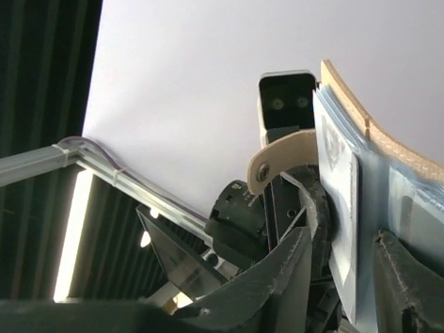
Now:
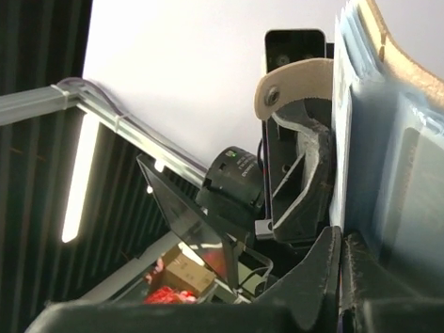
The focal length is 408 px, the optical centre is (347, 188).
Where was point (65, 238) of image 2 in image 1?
[56, 298]
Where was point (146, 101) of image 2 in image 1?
[143, 154]
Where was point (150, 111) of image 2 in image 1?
[148, 164]
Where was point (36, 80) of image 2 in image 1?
[30, 141]
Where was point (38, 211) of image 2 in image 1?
[29, 272]
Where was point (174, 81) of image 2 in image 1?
[171, 134]
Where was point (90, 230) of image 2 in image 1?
[83, 287]
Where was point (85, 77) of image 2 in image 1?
[84, 135]
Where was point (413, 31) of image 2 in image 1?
[393, 77]
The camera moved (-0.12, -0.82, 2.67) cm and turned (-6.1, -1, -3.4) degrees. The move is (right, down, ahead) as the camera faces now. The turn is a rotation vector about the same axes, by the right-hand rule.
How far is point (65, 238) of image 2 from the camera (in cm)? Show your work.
Match in image 1: (56, 298)
Lens distortion: too large to triangulate
Depth ≈ 309.4 cm
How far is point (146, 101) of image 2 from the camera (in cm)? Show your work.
Match in image 1: (143, 154)
Lens distortion: small
Corrected for the turn = (143, 154) rotated by (6.1, 1, 3.4) degrees = (152, 98)
Disparity in x = 152 - 146 = 6 px, too small to triangulate
Depth ≈ 72.7 cm
